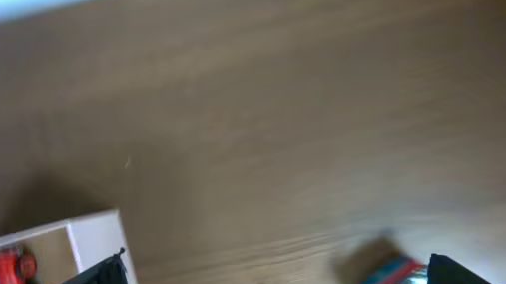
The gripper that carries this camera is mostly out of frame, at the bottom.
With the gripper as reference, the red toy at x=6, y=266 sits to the left.
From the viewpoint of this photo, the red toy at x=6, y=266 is 0.381 meters away.
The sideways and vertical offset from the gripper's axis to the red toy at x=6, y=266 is 0.313 meters left and 0.206 meters down.
